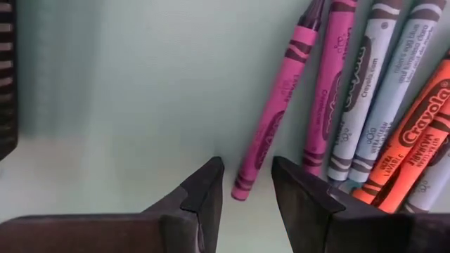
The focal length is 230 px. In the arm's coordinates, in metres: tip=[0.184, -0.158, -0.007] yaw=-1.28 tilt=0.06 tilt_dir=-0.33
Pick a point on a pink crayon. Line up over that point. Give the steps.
Pink crayon: at (273, 130)
Where the gripper would land: (248, 168)
Offset right in the picture: about 0.009 m
Offset up in the picture: about 0.021 m
Picture right, in the arm's axes = (cos(yaw), sin(yaw)) = (cos(-1.28), sin(-1.28)) = (0.287, -0.958)
Picture up, in the arm's axes = (-sin(yaw), cos(yaw)) = (0.958, 0.287)
Move = offset right * picture right + offset up * picture up = 0.009 * (0.287, -0.958) + 0.021 * (0.958, 0.287) = (0.023, -0.003) m
New position = tip + move = (0.184, -0.158) + (0.023, -0.003) = (0.207, -0.161) m
Length of the move = sqrt(0.023^2 + (-0.003)^2) = 0.023 m
Lined up before the move (within 0.02 m)? 0.023 >= 0.02, so no
